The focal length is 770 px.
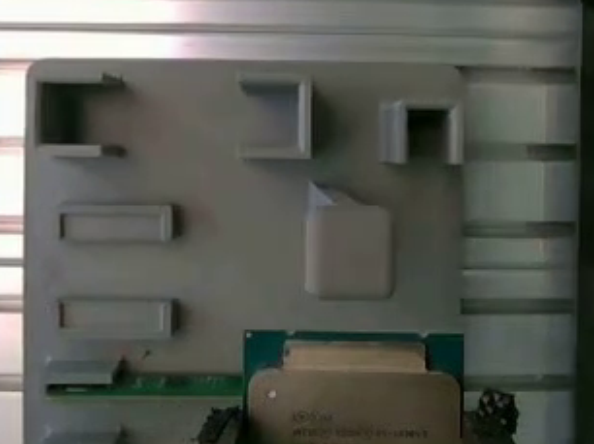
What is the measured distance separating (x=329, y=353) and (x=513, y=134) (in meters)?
0.259

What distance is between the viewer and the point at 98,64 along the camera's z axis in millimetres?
379

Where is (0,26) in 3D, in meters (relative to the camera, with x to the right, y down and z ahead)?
(-0.150, -0.099, 0.381)

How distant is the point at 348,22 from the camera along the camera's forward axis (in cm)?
38.3

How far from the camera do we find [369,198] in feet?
1.270

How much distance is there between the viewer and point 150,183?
383mm

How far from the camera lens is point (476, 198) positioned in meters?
0.394

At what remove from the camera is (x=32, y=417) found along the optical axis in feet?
1.292

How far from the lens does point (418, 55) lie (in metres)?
0.385

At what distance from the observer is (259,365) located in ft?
0.552

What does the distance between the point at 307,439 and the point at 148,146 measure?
0.815 feet

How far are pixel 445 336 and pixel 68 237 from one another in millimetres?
247

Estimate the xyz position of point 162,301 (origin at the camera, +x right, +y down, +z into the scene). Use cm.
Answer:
(-6.5, 3.8, 37.8)

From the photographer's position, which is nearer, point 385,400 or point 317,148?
point 385,400

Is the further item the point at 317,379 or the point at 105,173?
the point at 105,173

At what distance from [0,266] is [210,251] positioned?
107 mm

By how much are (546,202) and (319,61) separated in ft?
0.451

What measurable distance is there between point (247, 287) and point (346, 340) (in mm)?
221

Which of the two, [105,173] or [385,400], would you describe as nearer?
[385,400]

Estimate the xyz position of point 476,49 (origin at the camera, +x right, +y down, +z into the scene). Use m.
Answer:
(0.092, -0.088, 0.385)

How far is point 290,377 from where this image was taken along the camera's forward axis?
0.518 feet
